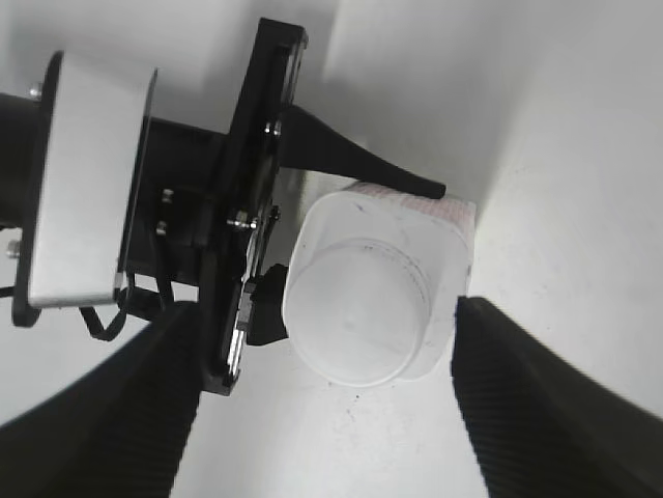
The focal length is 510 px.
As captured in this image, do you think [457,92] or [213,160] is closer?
[213,160]

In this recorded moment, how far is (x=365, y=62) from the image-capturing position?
0.800 ft

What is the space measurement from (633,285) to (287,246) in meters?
0.166

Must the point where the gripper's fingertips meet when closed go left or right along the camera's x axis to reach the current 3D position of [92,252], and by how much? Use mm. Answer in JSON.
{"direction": "left", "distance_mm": 60}

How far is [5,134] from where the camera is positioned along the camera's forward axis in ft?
0.551

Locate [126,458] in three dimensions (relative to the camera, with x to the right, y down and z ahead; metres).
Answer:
(-0.032, 0.036, 0.080)

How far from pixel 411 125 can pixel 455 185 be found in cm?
3.6

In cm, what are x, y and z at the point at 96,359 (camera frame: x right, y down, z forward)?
(-14.8, 8.1, 31.9)

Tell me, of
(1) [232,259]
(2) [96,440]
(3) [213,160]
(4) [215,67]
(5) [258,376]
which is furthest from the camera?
(5) [258,376]

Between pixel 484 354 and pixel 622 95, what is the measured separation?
0.556 feet

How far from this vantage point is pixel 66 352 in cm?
32.3

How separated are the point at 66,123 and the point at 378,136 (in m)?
0.154

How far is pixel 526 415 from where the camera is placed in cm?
8.3

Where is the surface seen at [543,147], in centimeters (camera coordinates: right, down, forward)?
(9.4, -3.7, 23.0)

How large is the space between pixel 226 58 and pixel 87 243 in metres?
0.159

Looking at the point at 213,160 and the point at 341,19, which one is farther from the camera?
the point at 341,19

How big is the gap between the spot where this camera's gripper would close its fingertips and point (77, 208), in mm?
70

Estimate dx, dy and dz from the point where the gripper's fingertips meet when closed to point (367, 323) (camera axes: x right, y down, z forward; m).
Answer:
(0.010, -0.001, 0.010)

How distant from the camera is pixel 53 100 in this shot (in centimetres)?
12.1

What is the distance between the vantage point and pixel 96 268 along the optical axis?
0.132 metres

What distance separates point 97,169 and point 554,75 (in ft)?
0.622

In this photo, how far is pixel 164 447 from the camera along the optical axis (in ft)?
0.318

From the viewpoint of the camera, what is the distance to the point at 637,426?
0.230 ft

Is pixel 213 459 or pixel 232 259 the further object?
pixel 213 459

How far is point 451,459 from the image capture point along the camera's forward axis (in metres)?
0.276

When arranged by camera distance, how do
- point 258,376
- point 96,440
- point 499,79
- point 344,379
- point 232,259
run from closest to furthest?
1. point 96,440
2. point 344,379
3. point 232,259
4. point 499,79
5. point 258,376

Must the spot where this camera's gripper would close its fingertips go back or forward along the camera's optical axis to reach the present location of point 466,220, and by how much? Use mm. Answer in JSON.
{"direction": "forward", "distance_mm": 53}
